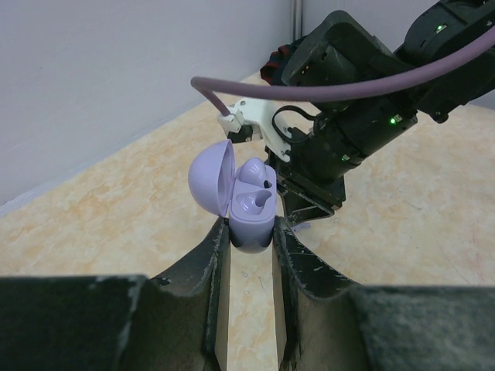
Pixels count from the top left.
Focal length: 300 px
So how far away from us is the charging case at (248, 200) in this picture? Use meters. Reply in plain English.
The distance from the camera to the charging case at (248, 200) is 0.134 meters.
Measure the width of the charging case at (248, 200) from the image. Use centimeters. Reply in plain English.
The breadth of the charging case at (248, 200) is about 4.5 centimeters.
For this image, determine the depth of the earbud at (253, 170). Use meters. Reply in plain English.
Along the camera's viewing axis, the earbud at (253, 170) is 0.141 meters out.
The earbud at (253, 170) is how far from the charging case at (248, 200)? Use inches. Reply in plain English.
Going straight from the charging case at (248, 200) to the earbud at (253, 170) covers 0.6 inches.
